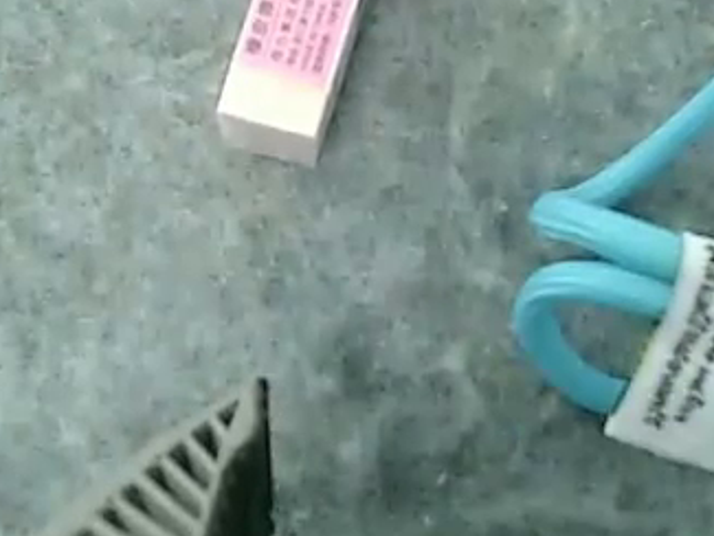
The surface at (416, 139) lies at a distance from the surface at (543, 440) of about 5 cm.
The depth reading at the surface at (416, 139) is 15 cm.
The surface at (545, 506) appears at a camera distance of 14 cm.
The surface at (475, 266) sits 15 cm from the camera.
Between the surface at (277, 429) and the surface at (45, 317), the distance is 4 cm.
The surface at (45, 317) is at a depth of 15 cm.
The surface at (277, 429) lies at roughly 14 cm from the camera.
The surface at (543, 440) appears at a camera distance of 14 cm.
